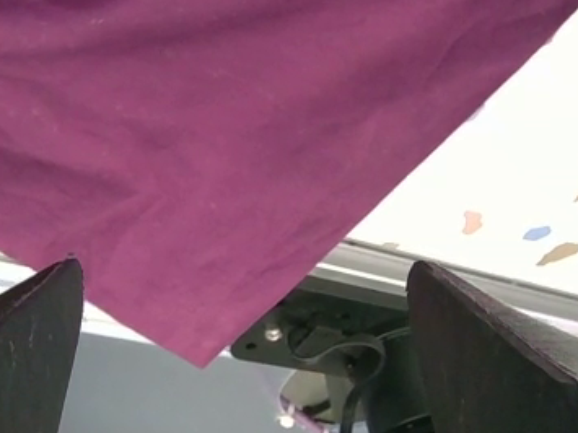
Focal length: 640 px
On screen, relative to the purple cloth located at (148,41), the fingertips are lower.
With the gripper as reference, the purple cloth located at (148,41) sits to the left.
